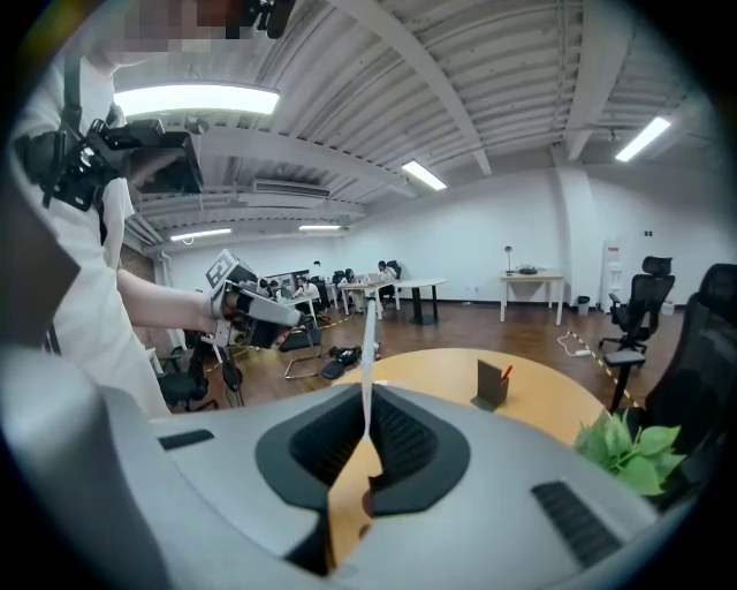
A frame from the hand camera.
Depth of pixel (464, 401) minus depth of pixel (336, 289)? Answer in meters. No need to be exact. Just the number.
-4.9
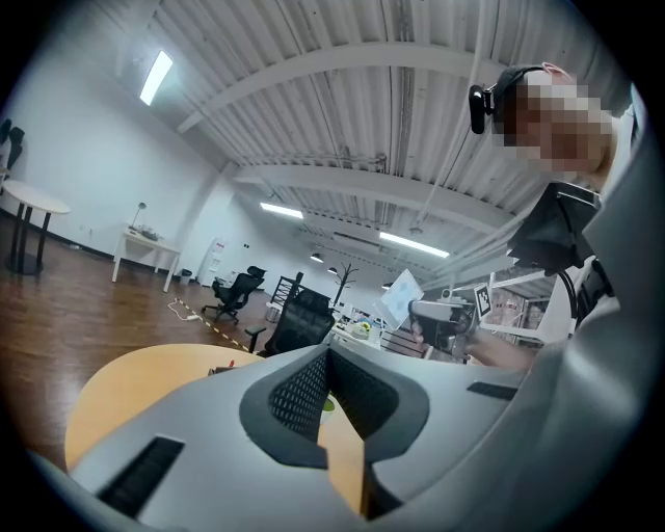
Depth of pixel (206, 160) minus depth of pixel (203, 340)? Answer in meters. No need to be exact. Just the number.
1.0
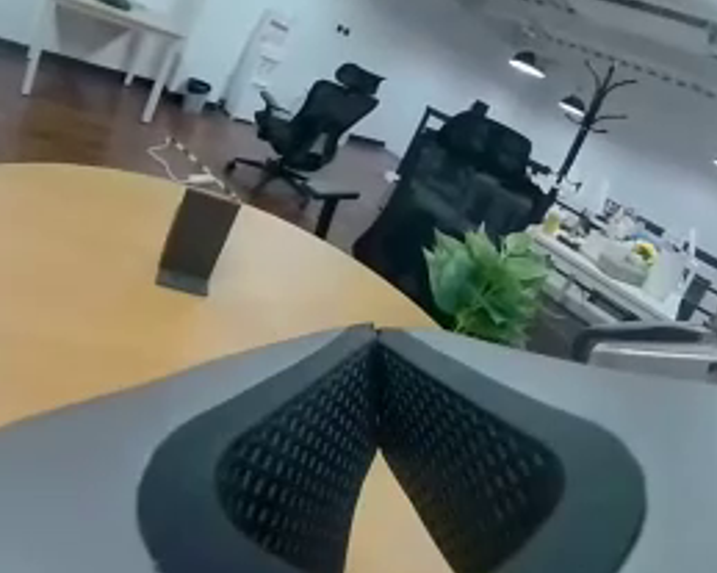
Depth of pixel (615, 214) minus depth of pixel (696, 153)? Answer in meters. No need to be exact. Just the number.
-1.0
